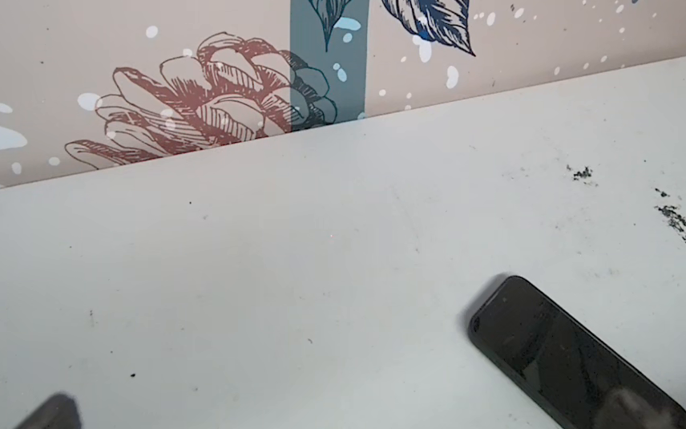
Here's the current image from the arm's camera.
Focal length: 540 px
In the actual world, the point at [78, 137] is how far from the point at [146, 307]? Measure in cm.
About 17.5 cm
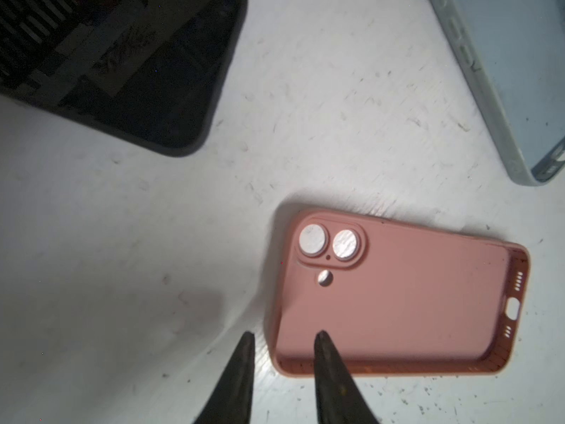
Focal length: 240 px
In the actual world, the point at [467, 321] is how far from the point at [288, 290]? Measure in cm.
About 11.4 cm
